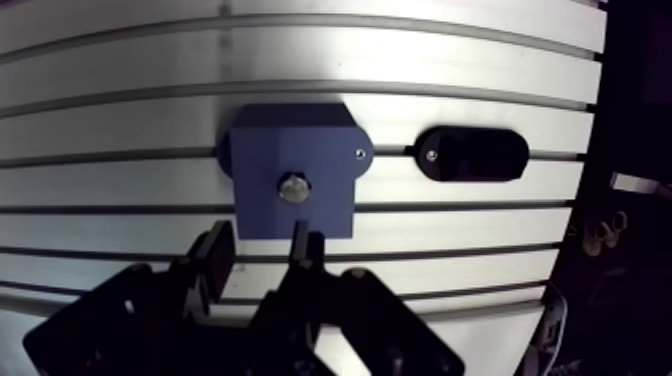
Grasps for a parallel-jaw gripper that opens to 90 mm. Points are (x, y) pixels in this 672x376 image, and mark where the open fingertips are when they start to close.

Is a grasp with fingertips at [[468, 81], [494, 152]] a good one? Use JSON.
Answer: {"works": false, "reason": "finger_hits_object"}

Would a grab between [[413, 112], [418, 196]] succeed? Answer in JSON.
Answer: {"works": false, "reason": "slips"}

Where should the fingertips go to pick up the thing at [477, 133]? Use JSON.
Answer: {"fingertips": [[470, 189], [476, 119]]}

